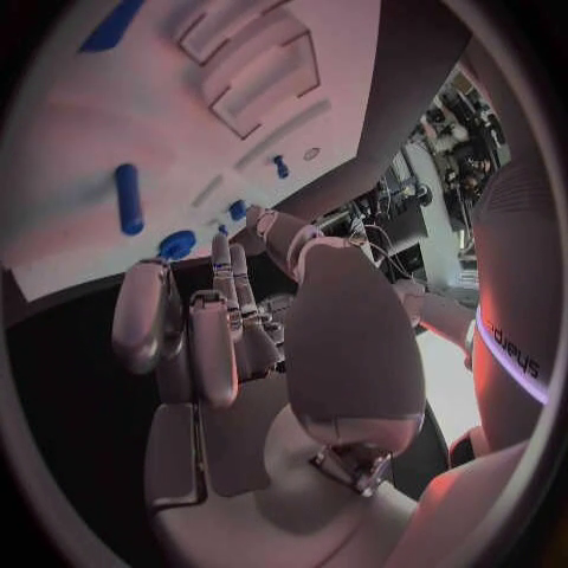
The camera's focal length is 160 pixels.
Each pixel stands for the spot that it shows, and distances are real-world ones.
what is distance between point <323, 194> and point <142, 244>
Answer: 40.1 cm
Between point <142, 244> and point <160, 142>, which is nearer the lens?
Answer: point <160, 142>
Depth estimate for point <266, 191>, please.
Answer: 23.1 cm
